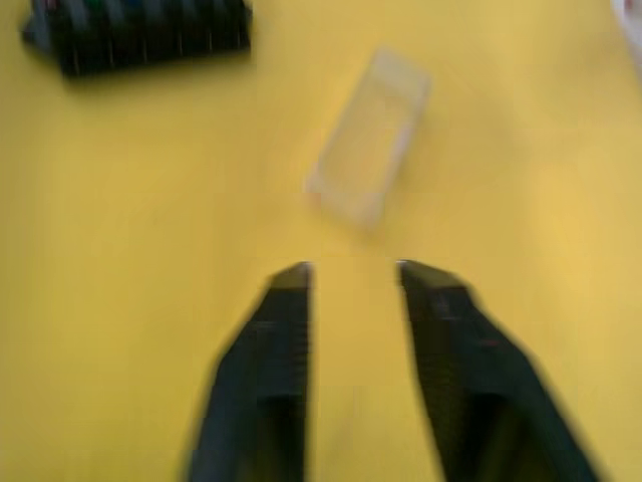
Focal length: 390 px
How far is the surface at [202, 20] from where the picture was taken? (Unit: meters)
0.181 meters
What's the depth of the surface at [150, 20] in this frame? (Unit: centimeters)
17.4 centimeters
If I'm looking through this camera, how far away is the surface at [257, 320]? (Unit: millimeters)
71 millimeters
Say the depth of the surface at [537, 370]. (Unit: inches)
2.5 inches
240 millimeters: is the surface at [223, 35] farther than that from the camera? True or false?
False
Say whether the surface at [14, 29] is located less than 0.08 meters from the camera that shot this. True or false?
False
